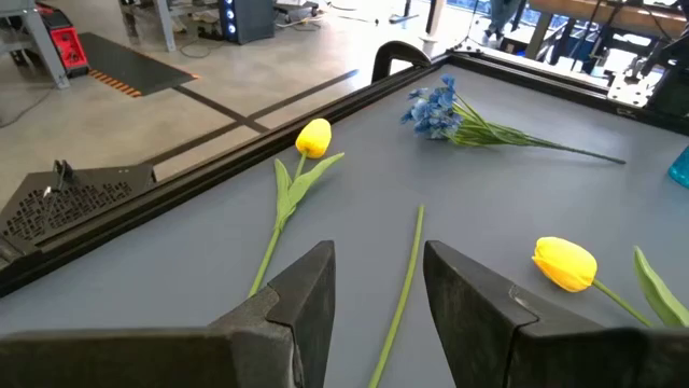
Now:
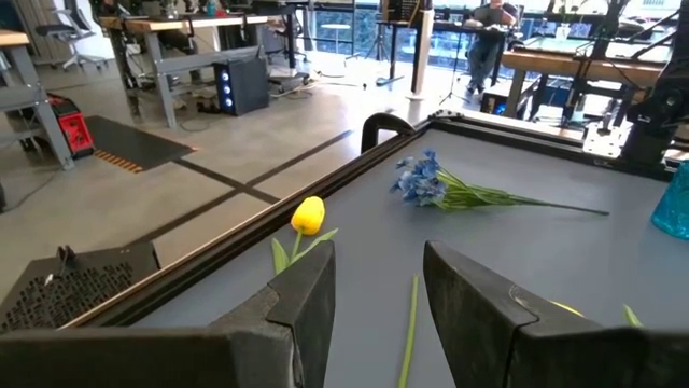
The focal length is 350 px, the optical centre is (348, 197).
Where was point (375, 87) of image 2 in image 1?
[387, 24]
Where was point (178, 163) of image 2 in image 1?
[177, 90]
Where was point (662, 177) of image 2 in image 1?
[685, 131]
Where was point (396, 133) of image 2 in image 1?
[411, 64]
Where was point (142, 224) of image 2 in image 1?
[141, 150]
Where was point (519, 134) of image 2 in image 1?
[540, 75]
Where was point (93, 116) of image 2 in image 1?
[86, 33]
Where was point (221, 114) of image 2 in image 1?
[223, 42]
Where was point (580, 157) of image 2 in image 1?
[603, 105]
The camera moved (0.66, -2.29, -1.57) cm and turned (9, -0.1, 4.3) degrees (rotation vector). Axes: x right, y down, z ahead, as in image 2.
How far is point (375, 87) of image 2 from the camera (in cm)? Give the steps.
Match in image 1: (387, 24)
Lens distortion: small
Without the rotation = (387, 24) rotated by (-9, 0.1, -4.3) degrees = (375, 86)
Disparity in y = 86 - 87 = -1 px, too small to triangulate
Depth by eye ≈ 419.3 cm
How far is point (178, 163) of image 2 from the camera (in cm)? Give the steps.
Match in image 1: (177, 90)
Lens distortion: small
Without the rotation = (177, 90) rotated by (-9, 0.1, -4.3) degrees = (178, 160)
Disparity in y = 160 - 163 = -3 px, too small to triangulate
Depth by eye ≈ 244.1 cm
